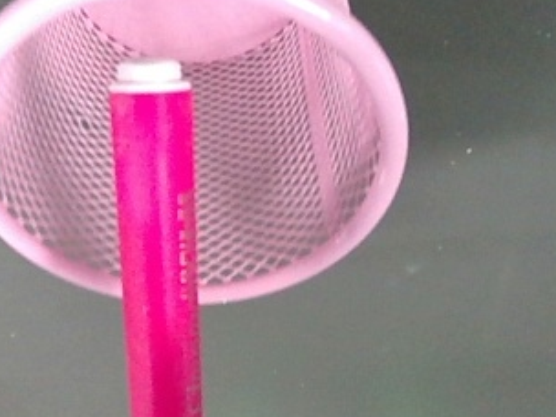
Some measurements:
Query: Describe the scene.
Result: A bright pink, pen-like object with a white end stands out in the foreground. Behind it is a light pink mesh container with a round rim, seen looking into its opening. The background is a plain dark grey-green surface with a few small specks.
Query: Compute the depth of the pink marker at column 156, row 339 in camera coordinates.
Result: approx. 12.9 cm
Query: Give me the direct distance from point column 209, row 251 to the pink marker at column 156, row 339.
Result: approx. 5.1 cm
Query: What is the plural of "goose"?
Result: Geese
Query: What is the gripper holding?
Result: No gripper is visible
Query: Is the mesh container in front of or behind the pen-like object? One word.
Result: Behind
